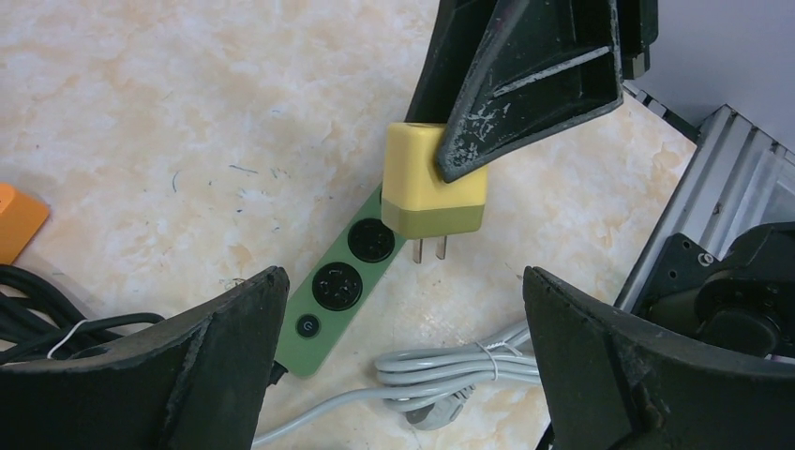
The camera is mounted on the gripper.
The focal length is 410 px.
Operator: Cropping in from just one edge, from which edge, top or bottom, would the yellow plug at [431, 208] survive longer than the green socket strip at [326, 300]?
Robot: bottom
Operator: Would a camera move just long enough to touch the yellow plug at [431, 208] be too short to touch the green socket strip at [326, 300]?
Robot: yes
